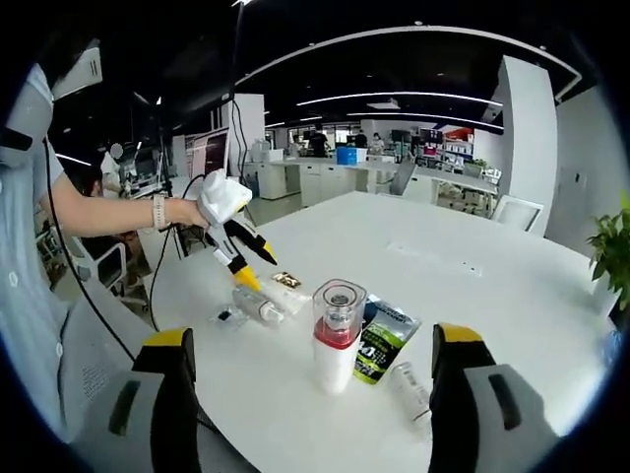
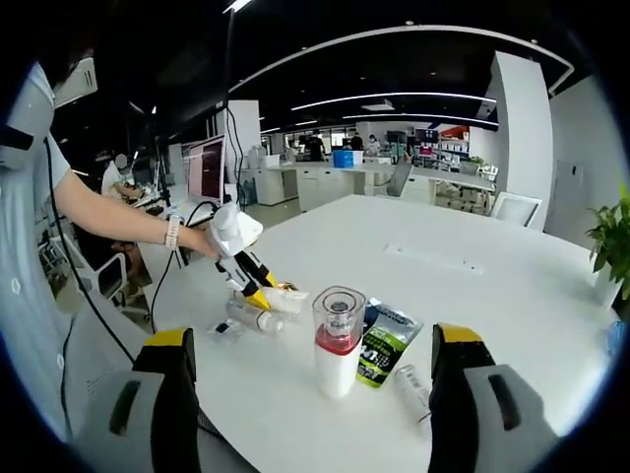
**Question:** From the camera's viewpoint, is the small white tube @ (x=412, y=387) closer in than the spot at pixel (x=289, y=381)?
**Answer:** Yes.

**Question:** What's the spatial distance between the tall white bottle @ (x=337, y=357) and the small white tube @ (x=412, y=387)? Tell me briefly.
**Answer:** Straight line: 126 millimetres.

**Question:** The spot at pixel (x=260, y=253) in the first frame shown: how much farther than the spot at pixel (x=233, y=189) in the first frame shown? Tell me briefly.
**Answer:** Approximately 81 millimetres.

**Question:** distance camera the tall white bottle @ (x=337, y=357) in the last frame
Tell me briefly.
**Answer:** About 163 millimetres from the camera.

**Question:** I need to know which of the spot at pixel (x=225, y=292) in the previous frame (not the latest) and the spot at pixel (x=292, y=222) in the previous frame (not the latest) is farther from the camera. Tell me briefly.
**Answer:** The spot at pixel (x=292, y=222) in the previous frame (not the latest) is farther.

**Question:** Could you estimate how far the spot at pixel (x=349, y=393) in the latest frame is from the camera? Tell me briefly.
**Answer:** It's roughly 213 millimetres from the lens.

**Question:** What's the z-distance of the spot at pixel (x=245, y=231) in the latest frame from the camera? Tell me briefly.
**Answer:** Depth: 306 millimetres.

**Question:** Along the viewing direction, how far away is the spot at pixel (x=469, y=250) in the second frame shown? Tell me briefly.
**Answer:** Depth: 511 millimetres.

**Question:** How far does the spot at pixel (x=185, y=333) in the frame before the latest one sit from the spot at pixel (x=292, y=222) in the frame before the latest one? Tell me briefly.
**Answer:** Close to 708 millimetres.

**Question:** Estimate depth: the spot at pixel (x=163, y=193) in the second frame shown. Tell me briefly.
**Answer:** Around 1284 millimetres.

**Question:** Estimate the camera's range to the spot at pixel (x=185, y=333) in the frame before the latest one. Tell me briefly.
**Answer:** 81 millimetres from the camera.

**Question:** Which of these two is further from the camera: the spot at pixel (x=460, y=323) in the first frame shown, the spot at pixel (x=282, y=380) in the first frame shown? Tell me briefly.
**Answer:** The spot at pixel (x=460, y=323) in the first frame shown is further.

